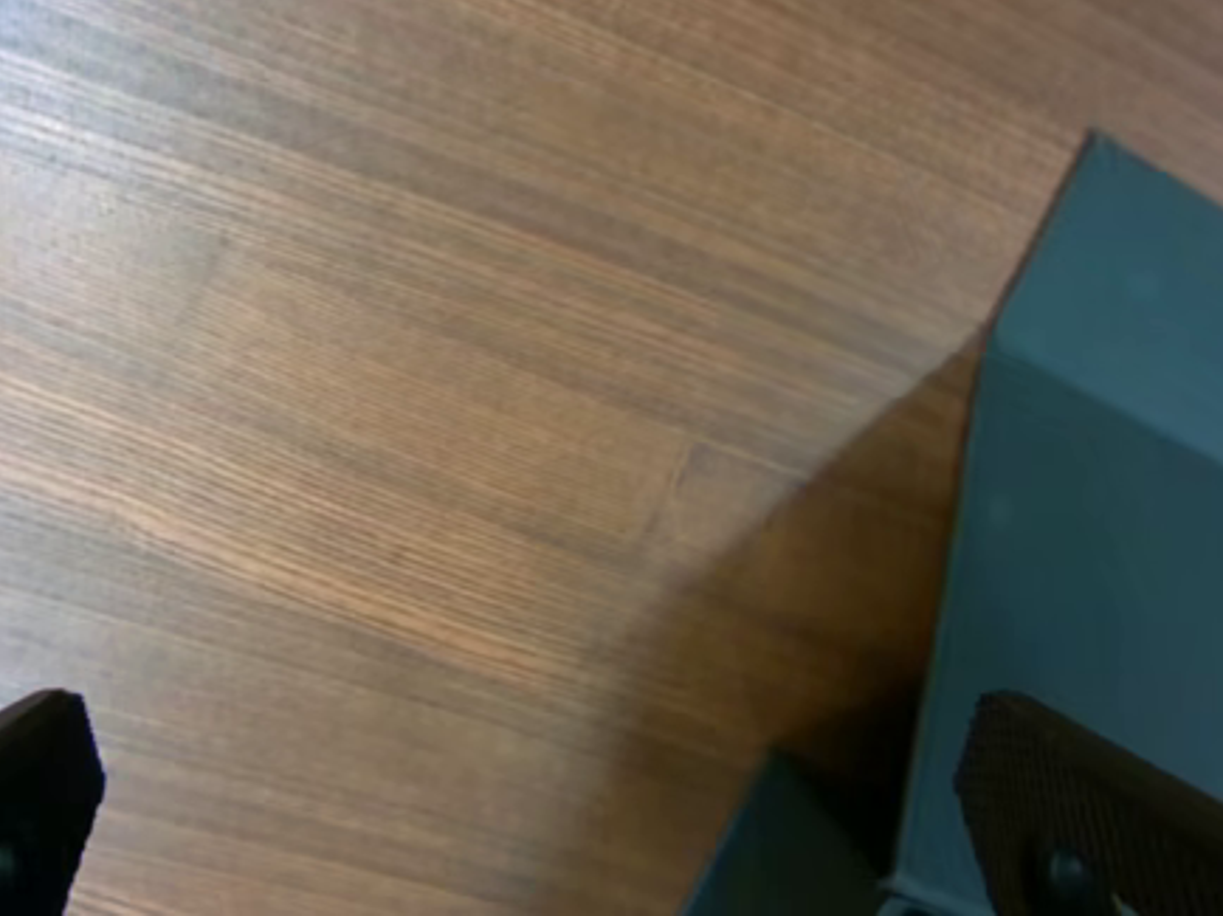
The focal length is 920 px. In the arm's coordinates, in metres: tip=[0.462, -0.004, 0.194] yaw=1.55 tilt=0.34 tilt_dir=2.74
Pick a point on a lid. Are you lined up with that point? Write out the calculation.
Lid: pixel (1213, 553)
Spot straight below the gripper: (453, 424)
Offset right in the image ≈ 0.270 m
Offset up in the image ≈ -0.048 m
Image right, in the arm's axes = (cos(yaw), sin(yaw)) = (cos(1.55), sin(1.55)) = (0.021, 1.000)
Image up, in the arm's axes = (-sin(yaw), cos(yaw)) = (-1.000, 0.021)
Move = offset right * image right + offset up * image up = 0.270 * (0.021, 1.000) + (-0.048) * (-1.000, 0.021) = (0.054, 0.269) m
Goal = tip + move = (0.462, -0.004) + (0.054, 0.269) = (0.516, 0.265) m
Length of the move = sqrt(0.054^2 + 0.269^2) = 0.274 m
Lined up (within 0.02 m)? 0.274 >= 0.02, so no
